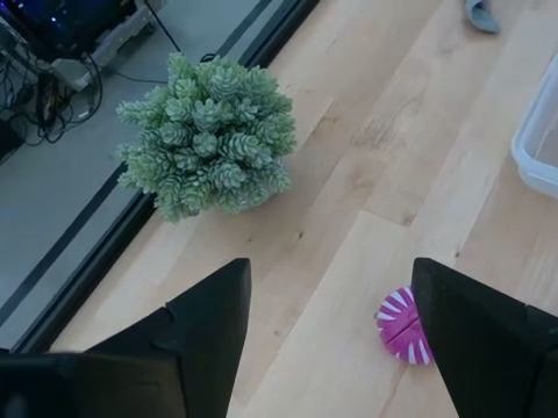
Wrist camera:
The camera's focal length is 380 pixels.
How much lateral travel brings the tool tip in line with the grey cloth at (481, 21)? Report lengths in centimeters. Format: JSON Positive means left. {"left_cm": -18.8}
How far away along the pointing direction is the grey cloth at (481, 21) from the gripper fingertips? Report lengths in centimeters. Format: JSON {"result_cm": 36.2}
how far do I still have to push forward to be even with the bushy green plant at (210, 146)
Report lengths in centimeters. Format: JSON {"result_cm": 17.6}
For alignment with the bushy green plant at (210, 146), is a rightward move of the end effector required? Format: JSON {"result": false}
